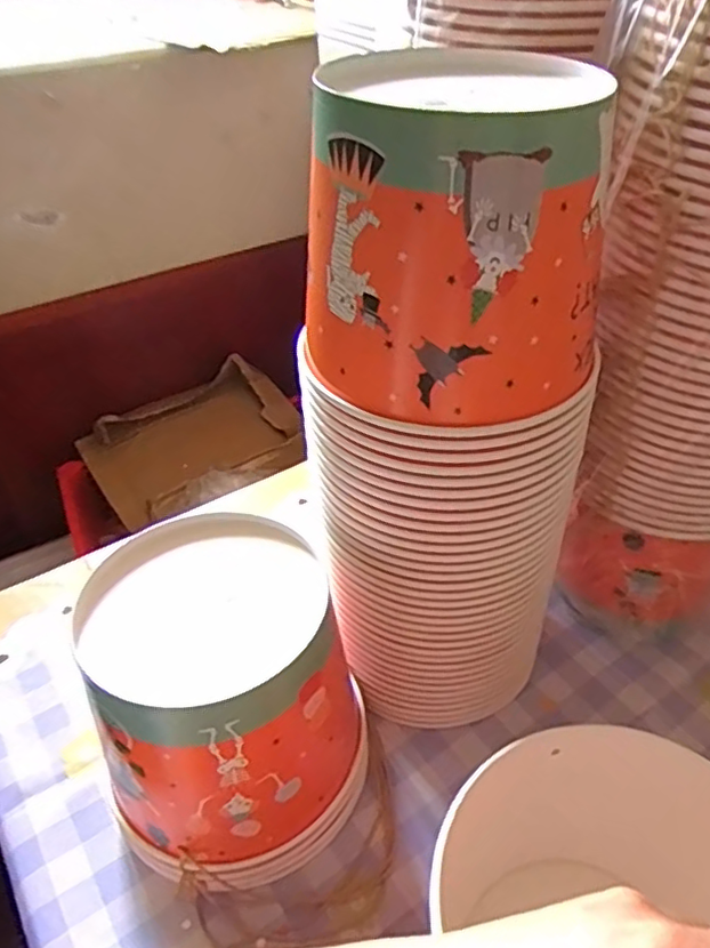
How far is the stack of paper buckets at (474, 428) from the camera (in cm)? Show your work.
Opposite edges: (466, 50), (423, 725)
Actual span ≈ 40.5 cm
Apparent span = sqrt((466 - 423)^2 + (725 - 50)^2) = 676 px
Focal length ≈ 700 px
Distance = focal length * actual span / apparent span = 700 * 40.5 / 676 = 41.9 cm
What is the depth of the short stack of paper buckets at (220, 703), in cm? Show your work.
Opposite edges: (220, 513), (220, 890)
Actual span ≈ 22.2 cm
Apparent span = 890 - 513 = 377 px
Distance = focal length * actual span / apparent span = 700 * 22.2 / 377 = 41.2 cm
